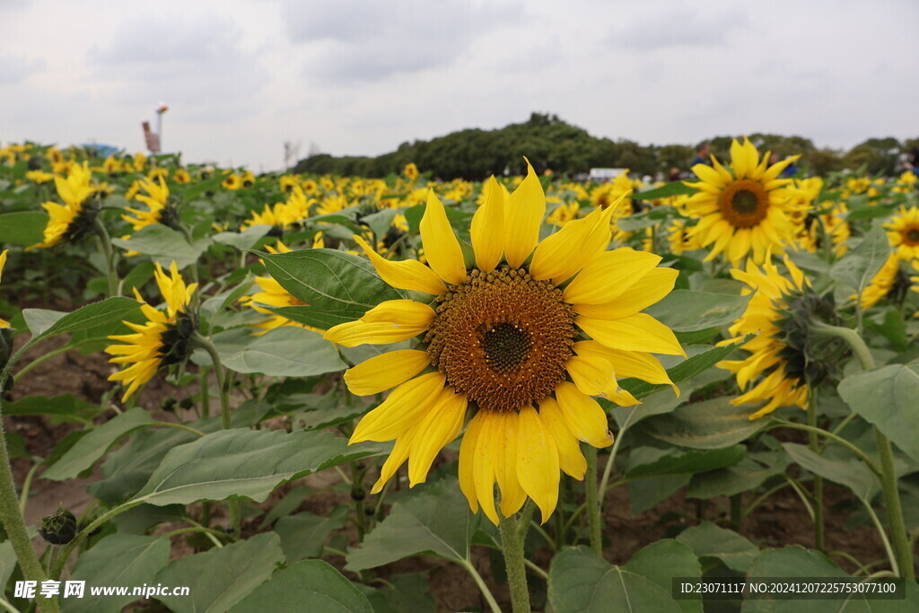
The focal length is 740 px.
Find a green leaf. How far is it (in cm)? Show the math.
Position in the image: (243, 465)
Endpoints: (133, 498), (372, 449)
Apparent size = sqrt((372 - 133)^2 + (498 - 449)^2) = 244 px
Actual size ≈ 14.5 cm
Depth = focal length * actual size / apparent size = 740 * 14.5 / 244 = 44.0 cm
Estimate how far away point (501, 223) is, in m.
0.377
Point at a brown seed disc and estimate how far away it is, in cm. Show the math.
Position in the image: (502, 338)
Endpoints: (424, 340), (575, 335)
Apparent size = sqrt((575 - 424)^2 + (340 - 335)^2) = 151 px
Actual size ≈ 8.0 cm
Depth = focal length * actual size / apparent size = 740 * 8.0 / 151 = 39.2 cm
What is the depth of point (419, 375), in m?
0.395
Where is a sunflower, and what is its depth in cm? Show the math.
Position in the image: (507, 346)
Endpoints: (372, 490), (632, 250)
Apparent size = sqrt((632 - 372)^2 + (490 - 250)^2) = 354 px
Actual size ≈ 18.3 cm
Depth = focal length * actual size / apparent size = 740 * 18.3 / 354 = 38.3 cm
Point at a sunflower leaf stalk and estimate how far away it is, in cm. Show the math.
Position in the image: (881, 453)
Endpoints: (844, 328), (913, 578)
Apparent size = sqrt((913 - 844)^2 + (578 - 328)^2) = 259 px
Actual size ≈ 18.0 cm
Depth = focal length * actual size / apparent size = 740 * 18.0 / 259 = 51.4 cm
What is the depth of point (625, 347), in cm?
36.3
